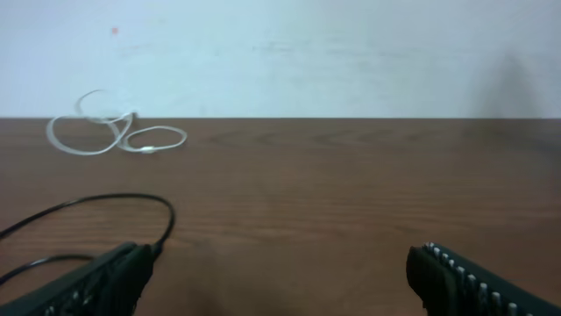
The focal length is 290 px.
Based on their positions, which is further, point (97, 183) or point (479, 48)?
point (479, 48)

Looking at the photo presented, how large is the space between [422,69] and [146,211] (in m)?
0.595

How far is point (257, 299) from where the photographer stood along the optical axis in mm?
261

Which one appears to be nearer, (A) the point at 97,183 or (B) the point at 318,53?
(A) the point at 97,183

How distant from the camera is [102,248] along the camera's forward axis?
0.986 ft

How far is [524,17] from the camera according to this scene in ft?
1.915

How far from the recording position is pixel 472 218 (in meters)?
0.376

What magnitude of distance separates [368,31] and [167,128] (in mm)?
436

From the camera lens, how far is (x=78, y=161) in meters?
0.438

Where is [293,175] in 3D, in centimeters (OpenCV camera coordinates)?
(1.6, 2.7, 43.7)

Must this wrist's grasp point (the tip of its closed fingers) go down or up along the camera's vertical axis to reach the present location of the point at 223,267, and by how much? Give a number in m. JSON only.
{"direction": "down", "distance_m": 0.077}

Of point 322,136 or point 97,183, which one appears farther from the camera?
point 322,136

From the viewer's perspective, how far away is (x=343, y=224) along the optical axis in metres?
0.353

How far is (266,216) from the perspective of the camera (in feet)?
1.177

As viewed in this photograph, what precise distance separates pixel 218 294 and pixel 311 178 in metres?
0.222

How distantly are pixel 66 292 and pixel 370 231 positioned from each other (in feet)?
1.078

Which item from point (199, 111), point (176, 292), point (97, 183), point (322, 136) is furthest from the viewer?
point (199, 111)

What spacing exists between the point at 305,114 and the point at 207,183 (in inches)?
11.84

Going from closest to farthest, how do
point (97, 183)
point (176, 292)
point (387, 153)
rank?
1. point (176, 292)
2. point (97, 183)
3. point (387, 153)

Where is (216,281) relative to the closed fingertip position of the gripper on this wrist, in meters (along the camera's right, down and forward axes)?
(-0.063, 0.085, 0.180)

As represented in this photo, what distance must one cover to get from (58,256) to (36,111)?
0.415 metres

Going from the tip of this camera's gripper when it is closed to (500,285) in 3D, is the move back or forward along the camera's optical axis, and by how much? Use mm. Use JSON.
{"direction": "back", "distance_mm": 30}

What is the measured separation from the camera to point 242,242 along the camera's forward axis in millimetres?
319

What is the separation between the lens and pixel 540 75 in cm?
65.5

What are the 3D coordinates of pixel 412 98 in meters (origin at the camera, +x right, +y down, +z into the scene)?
(0.294, -0.135, 0.643)

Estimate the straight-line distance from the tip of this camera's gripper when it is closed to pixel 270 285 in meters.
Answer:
0.200

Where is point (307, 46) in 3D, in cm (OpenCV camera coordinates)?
(4.8, -22.0, 55.7)
